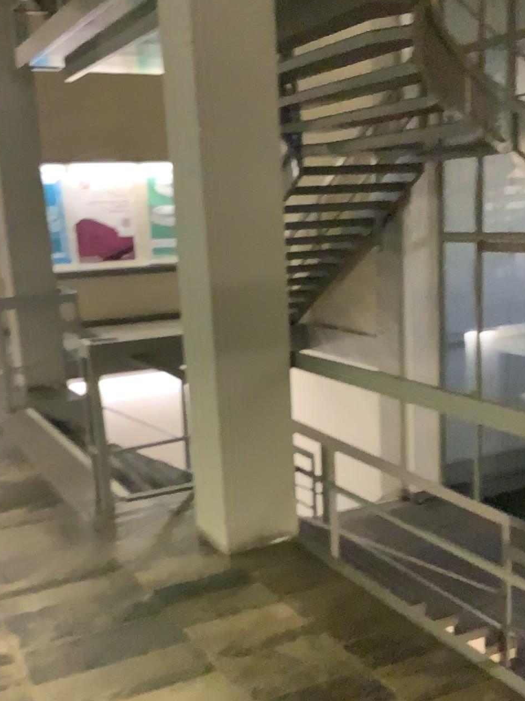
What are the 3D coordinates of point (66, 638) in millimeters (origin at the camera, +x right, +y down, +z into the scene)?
(-725, 1063, 3256)

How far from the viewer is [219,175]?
3797 mm

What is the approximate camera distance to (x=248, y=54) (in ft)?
12.1

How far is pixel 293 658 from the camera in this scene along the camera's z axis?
301 cm

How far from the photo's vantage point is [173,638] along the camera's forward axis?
10.6 feet

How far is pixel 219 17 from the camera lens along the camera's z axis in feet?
12.1

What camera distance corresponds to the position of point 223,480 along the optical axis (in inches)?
156

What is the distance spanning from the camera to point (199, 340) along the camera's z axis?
13.2ft

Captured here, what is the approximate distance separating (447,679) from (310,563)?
3.65 ft

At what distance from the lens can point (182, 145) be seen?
3852mm

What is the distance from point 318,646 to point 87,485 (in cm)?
204

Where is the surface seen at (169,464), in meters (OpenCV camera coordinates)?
(-0.51, 0.62, 4.84)

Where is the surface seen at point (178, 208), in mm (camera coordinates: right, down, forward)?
(-366, -619, 3935)

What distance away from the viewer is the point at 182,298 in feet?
13.4
